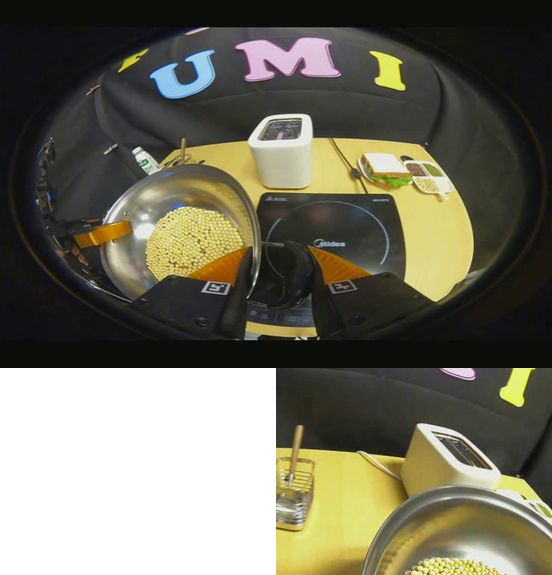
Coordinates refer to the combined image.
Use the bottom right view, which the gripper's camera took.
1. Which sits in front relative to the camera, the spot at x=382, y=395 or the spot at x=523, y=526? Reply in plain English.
It's the spot at x=523, y=526.
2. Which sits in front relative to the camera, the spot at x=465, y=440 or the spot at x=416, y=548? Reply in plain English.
It's the spot at x=416, y=548.
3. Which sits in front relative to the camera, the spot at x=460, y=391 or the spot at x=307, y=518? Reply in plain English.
It's the spot at x=307, y=518.
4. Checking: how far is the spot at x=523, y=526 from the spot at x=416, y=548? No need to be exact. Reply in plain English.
Straight line: 15 cm.
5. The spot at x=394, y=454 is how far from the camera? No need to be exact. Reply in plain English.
84 cm, roughly.
